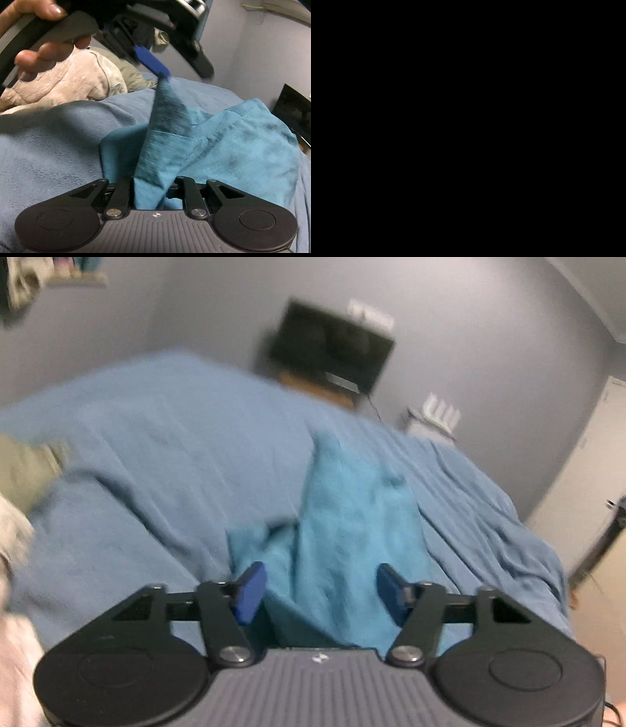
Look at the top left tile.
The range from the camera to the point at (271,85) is 1.47 m.
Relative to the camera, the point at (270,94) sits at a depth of 1.50 m.
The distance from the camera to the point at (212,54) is 1.94 m.
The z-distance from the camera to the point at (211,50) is 1.90 m.
